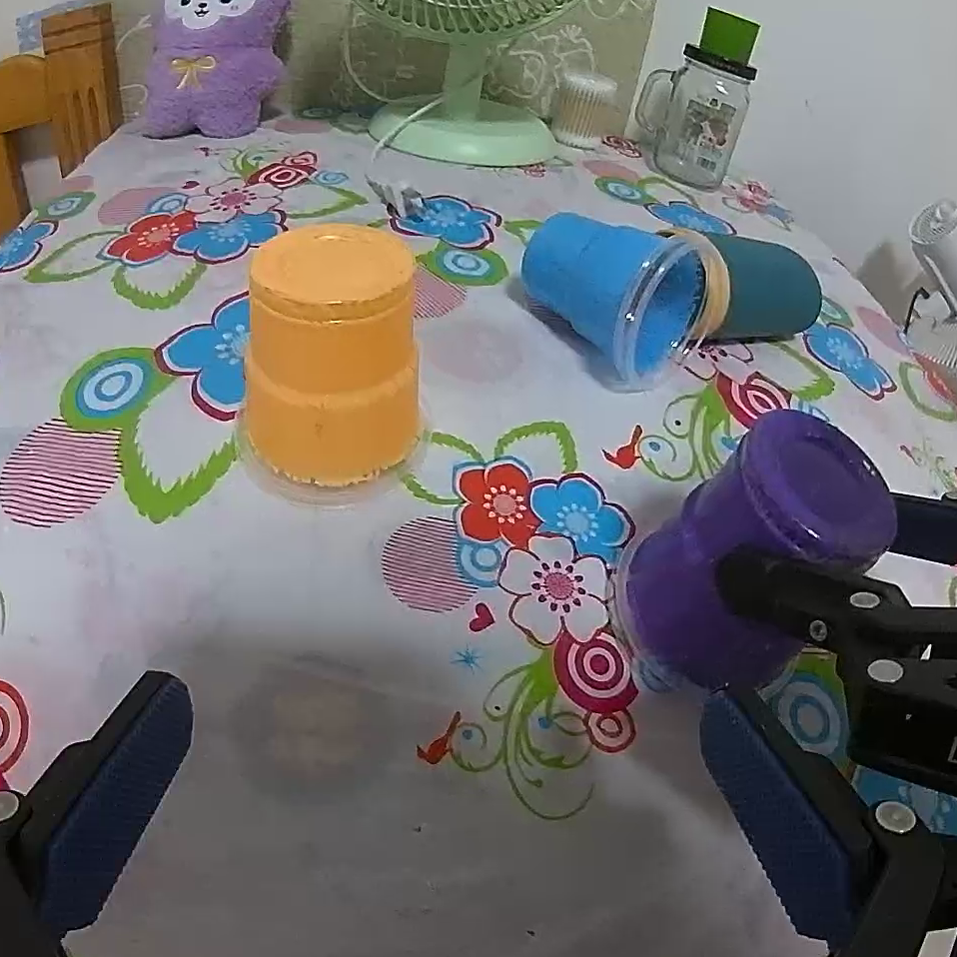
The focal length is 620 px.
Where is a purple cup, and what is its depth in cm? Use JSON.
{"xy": [797, 490], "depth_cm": 14.0}
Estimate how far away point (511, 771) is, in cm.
16.5
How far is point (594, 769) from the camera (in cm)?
16.7
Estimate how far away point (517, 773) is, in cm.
16.5
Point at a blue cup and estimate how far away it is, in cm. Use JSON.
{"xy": [625, 288], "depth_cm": 24.1}
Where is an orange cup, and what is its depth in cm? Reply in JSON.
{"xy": [332, 355], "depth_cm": 17.8}
